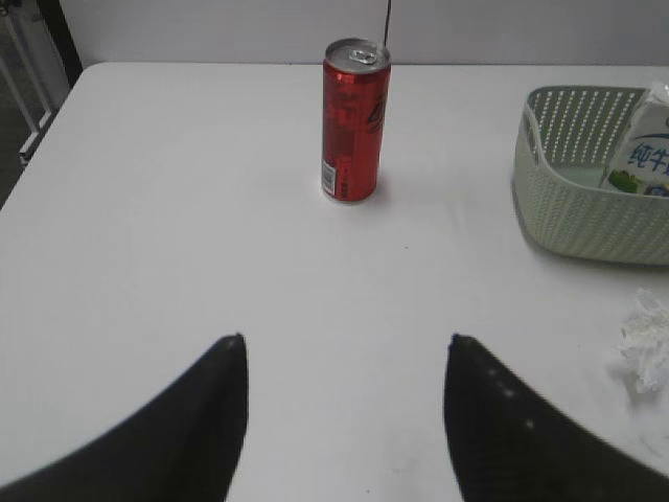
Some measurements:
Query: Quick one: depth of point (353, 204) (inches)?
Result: Estimated at 20.2 inches.
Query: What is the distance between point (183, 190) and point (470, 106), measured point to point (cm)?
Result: About 35.7 centimeters apart.
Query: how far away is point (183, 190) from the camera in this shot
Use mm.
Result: Maybe 523 millimeters.
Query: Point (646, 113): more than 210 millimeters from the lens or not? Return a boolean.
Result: True
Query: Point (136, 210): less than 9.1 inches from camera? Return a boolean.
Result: False
